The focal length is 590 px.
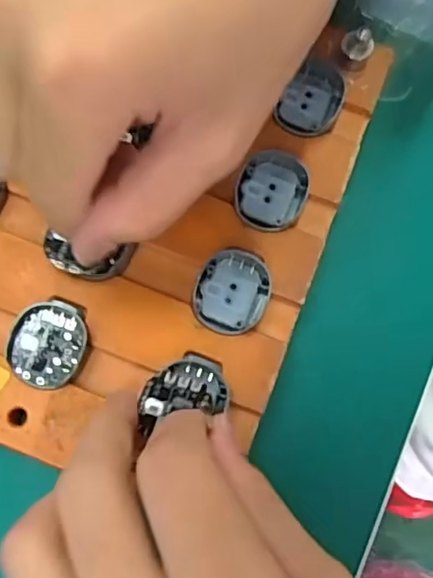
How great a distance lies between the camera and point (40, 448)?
0.188 meters

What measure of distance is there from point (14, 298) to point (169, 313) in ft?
0.176

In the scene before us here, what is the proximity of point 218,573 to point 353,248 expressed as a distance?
5.42 inches

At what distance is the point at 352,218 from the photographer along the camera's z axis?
22.3cm

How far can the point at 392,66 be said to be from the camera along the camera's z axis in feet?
0.752

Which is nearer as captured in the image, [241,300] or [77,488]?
[77,488]

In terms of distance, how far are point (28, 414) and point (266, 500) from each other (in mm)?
85

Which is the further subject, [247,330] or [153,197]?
[247,330]

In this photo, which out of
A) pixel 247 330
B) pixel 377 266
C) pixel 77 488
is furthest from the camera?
pixel 377 266

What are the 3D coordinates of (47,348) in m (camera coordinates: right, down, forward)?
(-0.057, 0.020, 0.193)

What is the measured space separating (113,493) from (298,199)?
12.6cm

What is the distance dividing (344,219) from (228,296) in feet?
0.175

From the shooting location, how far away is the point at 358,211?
226 mm

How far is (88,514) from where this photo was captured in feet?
0.430

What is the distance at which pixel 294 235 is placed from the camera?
21.3 cm

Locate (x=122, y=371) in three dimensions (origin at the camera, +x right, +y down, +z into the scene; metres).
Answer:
(-0.033, 0.029, 0.202)

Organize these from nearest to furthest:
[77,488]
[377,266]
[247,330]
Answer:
[77,488], [247,330], [377,266]

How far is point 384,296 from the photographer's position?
0.222 meters

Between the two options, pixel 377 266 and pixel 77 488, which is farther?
pixel 377 266

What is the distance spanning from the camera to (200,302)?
0.203m

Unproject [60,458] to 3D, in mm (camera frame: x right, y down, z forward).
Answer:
(-51, 55, 187)

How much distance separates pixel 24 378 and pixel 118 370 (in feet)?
0.103

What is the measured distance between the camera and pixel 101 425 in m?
0.156
